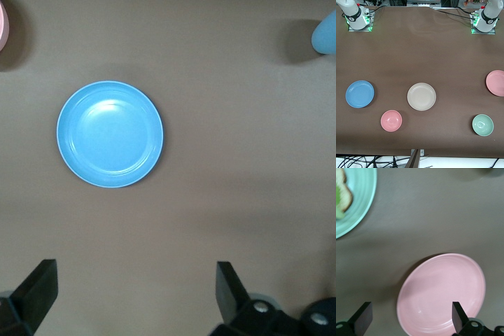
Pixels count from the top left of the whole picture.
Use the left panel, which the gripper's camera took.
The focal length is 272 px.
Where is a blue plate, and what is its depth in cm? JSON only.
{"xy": [110, 134], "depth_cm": 52.3}
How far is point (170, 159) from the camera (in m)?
0.54
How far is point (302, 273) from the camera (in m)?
0.58
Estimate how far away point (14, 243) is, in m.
0.57
